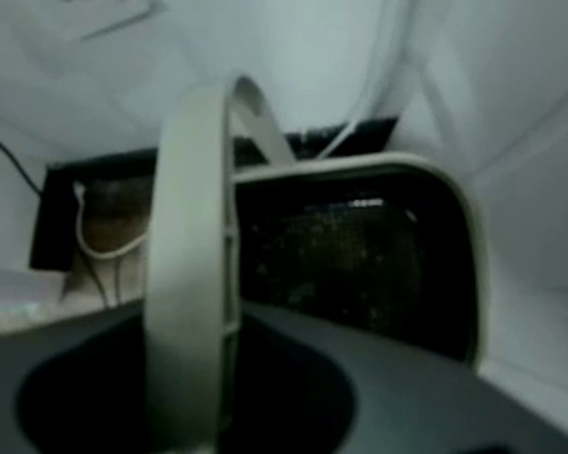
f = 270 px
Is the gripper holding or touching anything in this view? A pale, curved band lies between the dark shapes at the bottom of the view, but it is not clear whether the gripper is holding it.
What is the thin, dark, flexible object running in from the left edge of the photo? A black cable
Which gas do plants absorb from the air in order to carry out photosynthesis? Plants absorb carbon dioxide from the air for photosynthesis.
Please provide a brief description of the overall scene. A dark, rounded container with a pale rim sits among white surfaces, and a pale, curved band rises in front of it. A darker, box-like area with some thin cords is visible to the left. The image is dim and somewhat blurred, with dark shapes along the bottom edge.
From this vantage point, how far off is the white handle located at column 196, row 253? It's roughly 3.3 inches from the lens.
